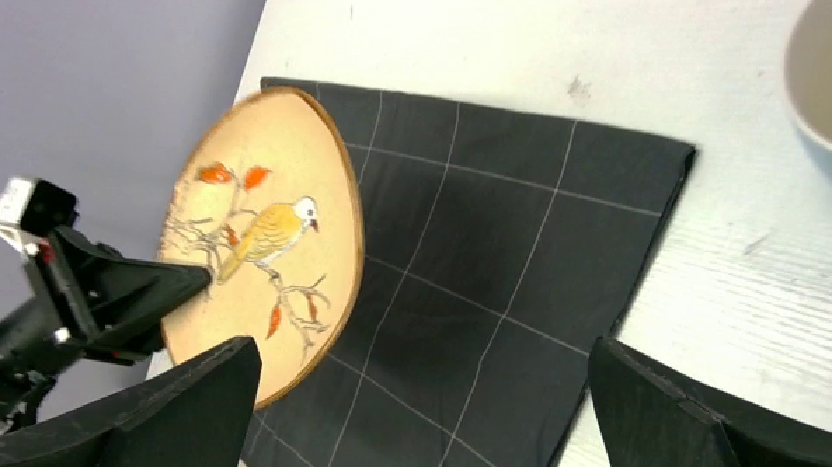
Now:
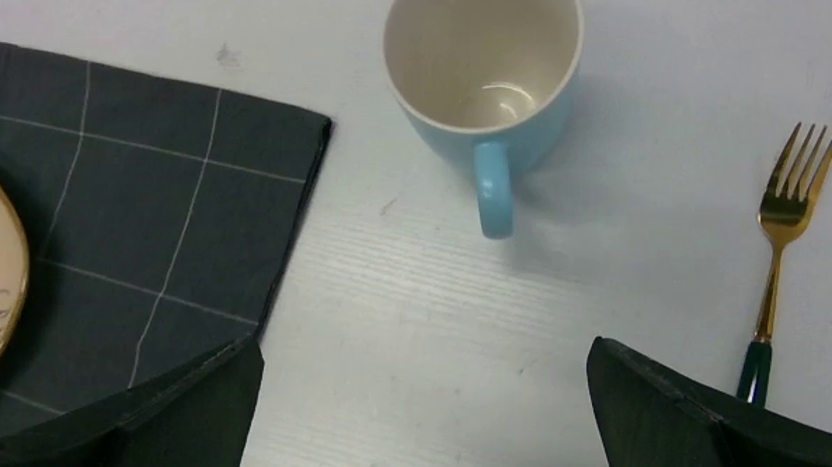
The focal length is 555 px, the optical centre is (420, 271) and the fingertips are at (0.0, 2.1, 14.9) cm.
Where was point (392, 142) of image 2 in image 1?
[766, 171]
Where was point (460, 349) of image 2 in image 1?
out of view
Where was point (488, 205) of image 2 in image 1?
out of view
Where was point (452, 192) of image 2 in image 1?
out of view
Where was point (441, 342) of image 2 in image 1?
[818, 413]
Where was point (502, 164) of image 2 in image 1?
out of view
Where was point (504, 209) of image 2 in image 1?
out of view
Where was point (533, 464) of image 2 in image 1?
out of view
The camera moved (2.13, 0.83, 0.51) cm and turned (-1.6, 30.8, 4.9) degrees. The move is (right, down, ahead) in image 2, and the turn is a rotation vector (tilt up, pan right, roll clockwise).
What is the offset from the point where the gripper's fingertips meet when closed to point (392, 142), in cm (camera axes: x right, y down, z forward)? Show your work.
Match in image 1: (766, 171)
Lens distortion: small, but the shift is too small to rely on once the turn is undone
Estimated depth ≈ 32.4 cm
Right of the camera = (x − centre x) × depth / focal length = (392 − 420) × 32.4 / 555 = -1.6 cm
Down from the camera = (y − centre y) × depth / focal length = (142 − 271) × 32.4 / 555 = -7.5 cm
From the fingertips = (right, down, depth) − fingertips = (-1.6, -7.5, 32.4) − (0.0, 2.1, 14.9) = (-1.6, -9.6, 17.5) cm
Between the fingers? no
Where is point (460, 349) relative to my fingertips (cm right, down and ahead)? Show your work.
Match in image 1: out of view, so can't triangulate
Estimated depth ≈ 29.9 cm
Right of the camera = (x − centre x) × depth / focal length = (460 − 420) × 29.9 / 555 = 2.2 cm
Down from the camera = (y − centre y) × depth / focal length = (349 − 271) × 29.9 / 555 = 4.2 cm
From the fingertips = (right, down, depth) − fingertips = (2.2, 4.2, 29.9) − (0.0, 2.1, 14.9) = (2.2, 2.1, 15.0) cm
Between the fingers? no
